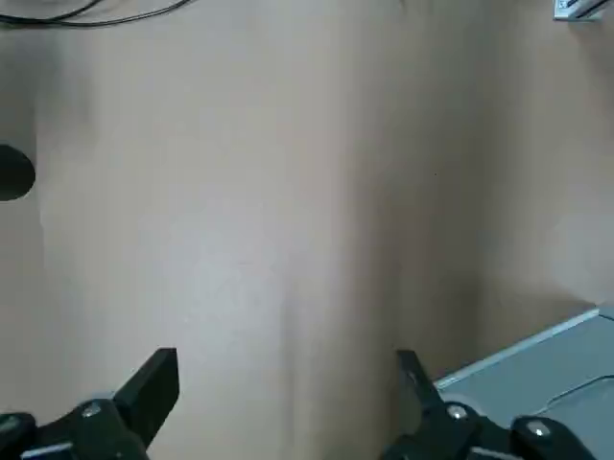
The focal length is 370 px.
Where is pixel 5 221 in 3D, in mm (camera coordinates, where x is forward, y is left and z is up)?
(627, 516, 23)

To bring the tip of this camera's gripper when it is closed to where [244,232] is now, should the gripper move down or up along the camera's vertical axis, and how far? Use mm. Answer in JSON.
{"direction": "up", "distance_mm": 56}

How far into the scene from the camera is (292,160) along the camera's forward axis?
0.630 metres

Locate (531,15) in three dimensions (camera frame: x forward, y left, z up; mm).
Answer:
(618, -374, 368)

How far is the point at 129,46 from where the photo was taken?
1.986 feet

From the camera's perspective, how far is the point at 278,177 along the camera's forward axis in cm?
63.2

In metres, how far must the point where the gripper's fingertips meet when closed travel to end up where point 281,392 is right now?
0.566

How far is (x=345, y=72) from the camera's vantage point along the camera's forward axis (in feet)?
2.028

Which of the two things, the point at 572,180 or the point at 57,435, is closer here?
the point at 57,435

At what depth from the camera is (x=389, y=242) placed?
0.648 m

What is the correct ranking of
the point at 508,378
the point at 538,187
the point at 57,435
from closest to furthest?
the point at 57,435, the point at 508,378, the point at 538,187

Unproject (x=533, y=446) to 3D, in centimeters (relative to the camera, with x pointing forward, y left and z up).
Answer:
(8.4, -5.2, -4.8)

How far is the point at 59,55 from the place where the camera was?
0.604m

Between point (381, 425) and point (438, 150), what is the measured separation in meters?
0.506

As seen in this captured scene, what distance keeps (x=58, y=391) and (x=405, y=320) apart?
632 mm

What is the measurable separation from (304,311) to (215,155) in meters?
0.309

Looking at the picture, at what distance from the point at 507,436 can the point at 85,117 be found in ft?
2.343

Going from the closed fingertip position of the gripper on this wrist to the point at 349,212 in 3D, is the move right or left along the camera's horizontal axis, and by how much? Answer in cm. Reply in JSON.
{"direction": "right", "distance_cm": 7.9}

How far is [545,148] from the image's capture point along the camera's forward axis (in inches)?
25.18

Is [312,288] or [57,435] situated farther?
[312,288]

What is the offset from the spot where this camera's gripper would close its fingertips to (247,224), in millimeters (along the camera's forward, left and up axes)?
(483, 96, 69)

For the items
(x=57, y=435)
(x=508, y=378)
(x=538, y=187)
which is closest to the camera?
(x=57, y=435)

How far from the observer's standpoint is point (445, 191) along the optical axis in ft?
2.107

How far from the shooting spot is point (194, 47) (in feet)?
1.996

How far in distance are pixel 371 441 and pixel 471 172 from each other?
1.700ft

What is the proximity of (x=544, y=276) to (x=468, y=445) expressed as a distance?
69.5 centimetres
